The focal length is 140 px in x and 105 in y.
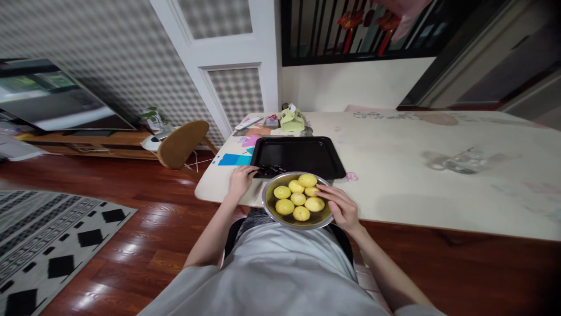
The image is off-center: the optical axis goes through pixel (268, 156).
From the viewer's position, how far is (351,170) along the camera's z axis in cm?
49.3

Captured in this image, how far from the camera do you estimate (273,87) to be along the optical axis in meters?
0.943

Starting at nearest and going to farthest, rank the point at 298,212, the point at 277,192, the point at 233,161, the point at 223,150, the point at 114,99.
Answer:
the point at 298,212, the point at 277,192, the point at 233,161, the point at 223,150, the point at 114,99

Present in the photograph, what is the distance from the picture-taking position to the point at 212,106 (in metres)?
1.198

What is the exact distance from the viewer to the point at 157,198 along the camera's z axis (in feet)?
4.639

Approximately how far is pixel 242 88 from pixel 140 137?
133.0 centimetres

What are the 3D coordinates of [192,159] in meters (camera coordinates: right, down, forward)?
(-0.977, 0.043, 1.770)

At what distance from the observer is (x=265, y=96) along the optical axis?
1.040 metres

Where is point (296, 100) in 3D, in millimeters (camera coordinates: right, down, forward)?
(263, -700, 1286)

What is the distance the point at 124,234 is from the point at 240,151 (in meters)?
1.386

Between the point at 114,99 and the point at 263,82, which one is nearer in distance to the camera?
the point at 263,82

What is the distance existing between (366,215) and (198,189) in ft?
1.715

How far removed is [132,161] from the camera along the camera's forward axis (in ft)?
5.150

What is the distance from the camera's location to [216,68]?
909mm

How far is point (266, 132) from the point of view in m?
0.744

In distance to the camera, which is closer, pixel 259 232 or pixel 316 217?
pixel 316 217

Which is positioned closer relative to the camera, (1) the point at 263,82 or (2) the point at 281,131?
(2) the point at 281,131

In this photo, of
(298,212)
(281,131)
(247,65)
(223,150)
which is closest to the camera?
(298,212)

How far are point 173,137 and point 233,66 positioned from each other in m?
0.722

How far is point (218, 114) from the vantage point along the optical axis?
4.121 feet

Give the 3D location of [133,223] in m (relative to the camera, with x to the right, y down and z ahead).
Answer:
(-1.128, 0.736, 1.147)

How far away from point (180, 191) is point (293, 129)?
1.504 metres

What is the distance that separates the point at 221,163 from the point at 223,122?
3.005 feet
